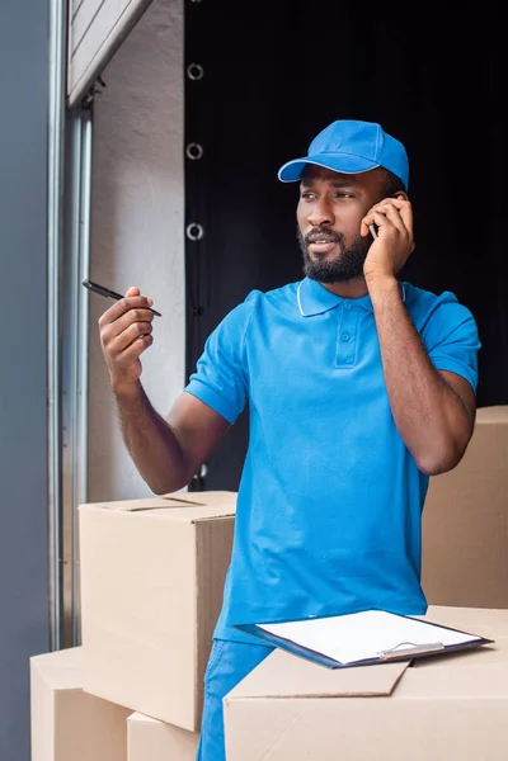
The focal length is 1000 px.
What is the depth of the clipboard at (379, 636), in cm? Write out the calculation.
Edge pixels: (235, 628), (492, 641)
Physical size ≈ 25.3 cm
Size in the image = √((492 - 235)² + (641 - 628)²) = 257 px
Depth = focal length × physical size / size in the image = 1000 × 25.3 / 257 = 98.4 cm
